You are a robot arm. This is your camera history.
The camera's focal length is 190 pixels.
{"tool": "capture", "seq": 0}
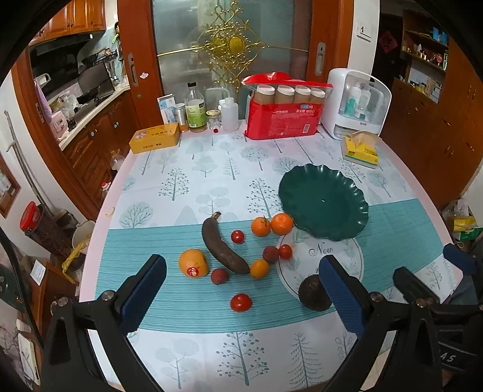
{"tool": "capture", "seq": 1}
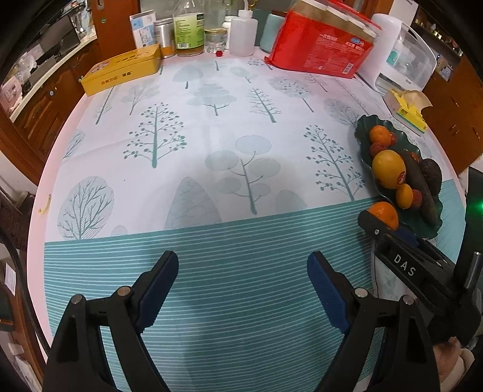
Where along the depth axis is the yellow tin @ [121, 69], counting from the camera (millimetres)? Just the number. 248
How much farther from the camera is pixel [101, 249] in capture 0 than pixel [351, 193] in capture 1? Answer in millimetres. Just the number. 147
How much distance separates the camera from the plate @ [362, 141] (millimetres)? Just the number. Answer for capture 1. 223
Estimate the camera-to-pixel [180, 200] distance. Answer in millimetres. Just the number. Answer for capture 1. 179
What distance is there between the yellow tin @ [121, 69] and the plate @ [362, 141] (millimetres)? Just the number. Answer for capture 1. 470
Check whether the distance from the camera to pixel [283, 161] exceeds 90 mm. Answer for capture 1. Yep.
